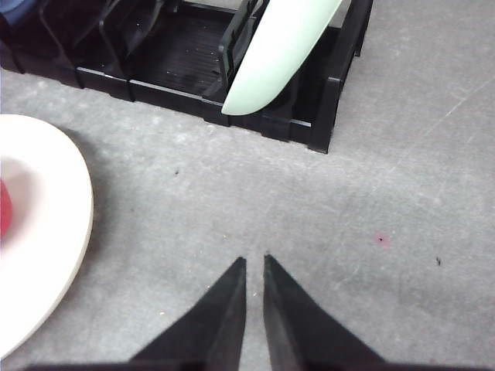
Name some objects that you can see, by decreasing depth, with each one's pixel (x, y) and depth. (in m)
- black dish rack: [182, 56]; 0.322 m
- white plate: [46, 178]; 0.279 m
- red object: [5, 202]; 0.239 m
- white plate: [288, 31]; 0.153 m

